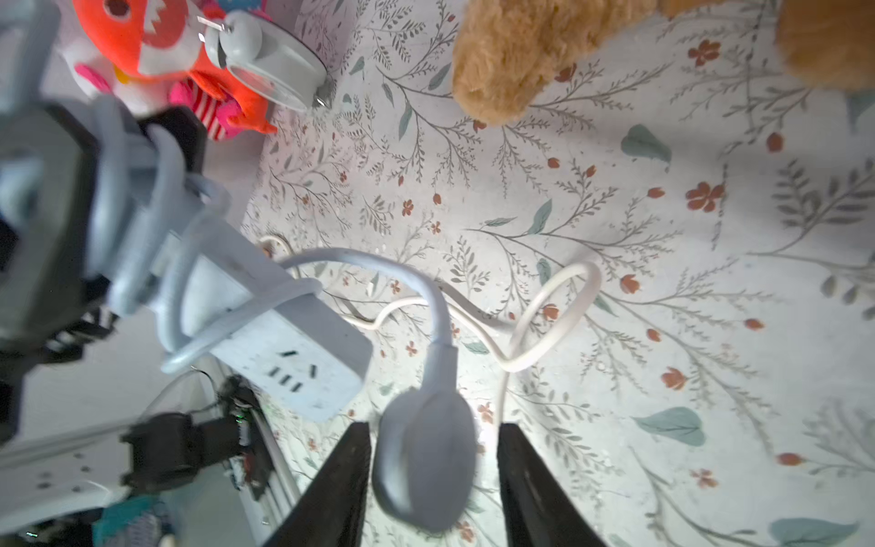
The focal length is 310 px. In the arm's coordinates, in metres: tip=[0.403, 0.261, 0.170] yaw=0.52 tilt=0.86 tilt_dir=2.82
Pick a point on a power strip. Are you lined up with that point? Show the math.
Power strip: pixel (283, 340)
Where the gripper would land if lowered vertically: (435, 442)
Error right in the image ≈ -0.077 m
Error up in the image ≈ 0.026 m
Image right, in the arm's axes = (cos(yaw), sin(yaw)) = (cos(0.52), sin(0.52)) = (0.868, 0.497)
Image up, in the arm's axes = (-sin(yaw), cos(yaw)) = (-0.497, 0.868)
Move = error right · image right + error up · image up = -0.077 · (0.868, 0.497) + 0.026 · (-0.497, 0.868) = (-0.080, -0.016) m
Target = tip + move = (0.403, 0.261) + (-0.080, -0.016) = (0.323, 0.245) m
Length of the move = √((-0.080)² + (-0.016)²) = 0.082 m
Lined up (within 0.02 m)? 0.082 ≥ 0.02, so no
